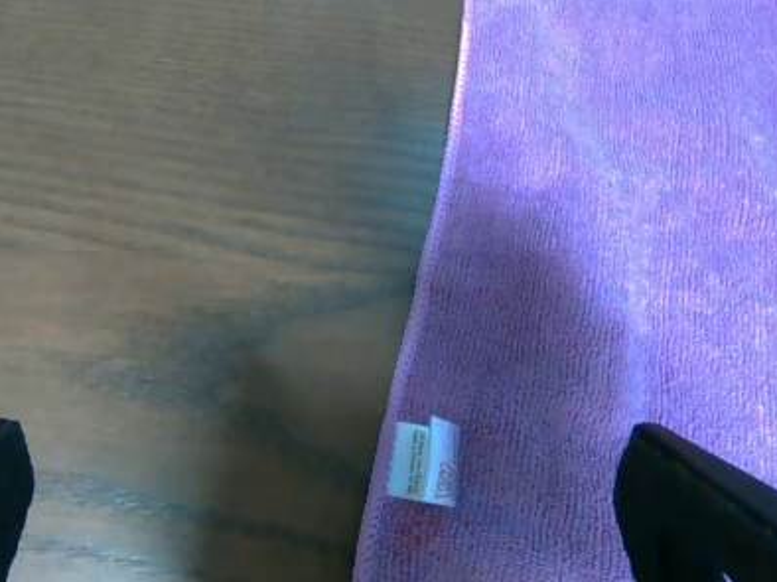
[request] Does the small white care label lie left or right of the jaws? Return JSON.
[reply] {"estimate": "right"}
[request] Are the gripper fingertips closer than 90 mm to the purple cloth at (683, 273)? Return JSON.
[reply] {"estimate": false}
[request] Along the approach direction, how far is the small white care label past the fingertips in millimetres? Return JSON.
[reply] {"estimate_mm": 70}
